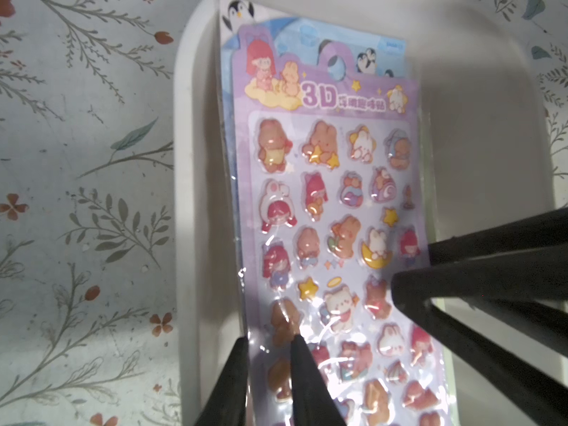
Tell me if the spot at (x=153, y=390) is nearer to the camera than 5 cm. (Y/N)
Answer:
N
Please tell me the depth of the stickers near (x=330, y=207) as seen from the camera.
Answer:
10.5 cm
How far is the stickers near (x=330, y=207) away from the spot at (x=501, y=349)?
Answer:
7.1 cm
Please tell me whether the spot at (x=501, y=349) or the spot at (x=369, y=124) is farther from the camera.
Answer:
the spot at (x=369, y=124)
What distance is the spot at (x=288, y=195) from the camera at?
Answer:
9.8 cm
